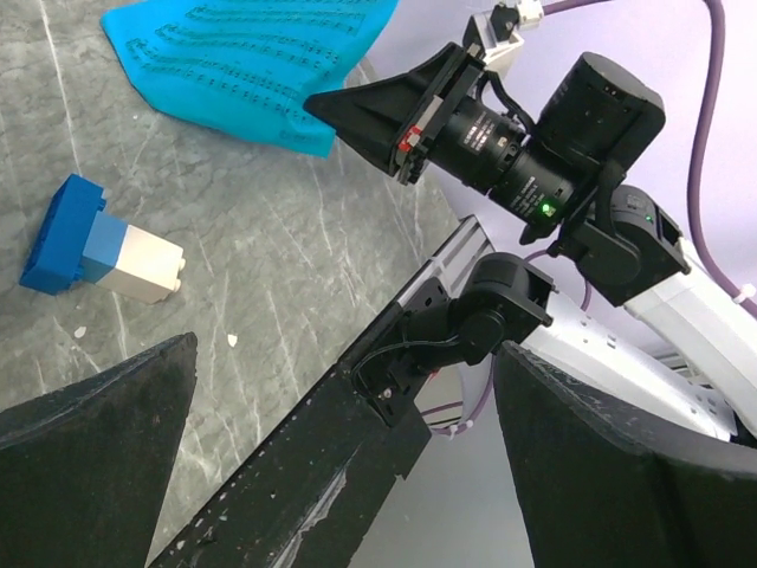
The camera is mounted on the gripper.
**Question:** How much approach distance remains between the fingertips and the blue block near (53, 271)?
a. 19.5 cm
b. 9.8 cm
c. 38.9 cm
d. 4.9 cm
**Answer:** b.

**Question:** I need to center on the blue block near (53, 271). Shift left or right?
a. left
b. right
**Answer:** a.

